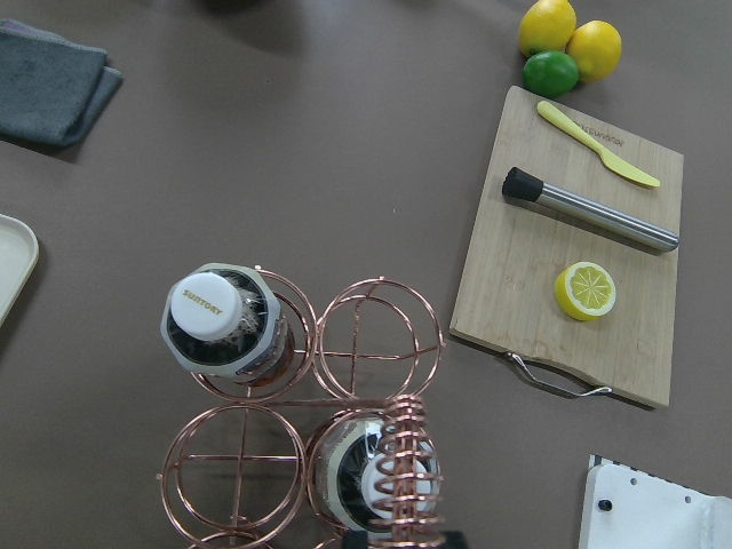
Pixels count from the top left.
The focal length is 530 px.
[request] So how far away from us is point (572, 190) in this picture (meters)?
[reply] That's 0.618 m.
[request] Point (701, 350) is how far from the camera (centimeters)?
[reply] About 59.2 cm from the camera.
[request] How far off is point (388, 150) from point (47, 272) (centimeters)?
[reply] 36.0 cm or so.
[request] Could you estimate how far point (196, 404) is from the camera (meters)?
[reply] The depth is 0.463 m.
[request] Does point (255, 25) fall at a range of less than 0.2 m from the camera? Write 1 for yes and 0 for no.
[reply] 0
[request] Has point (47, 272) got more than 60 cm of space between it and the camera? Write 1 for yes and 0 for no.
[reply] 0
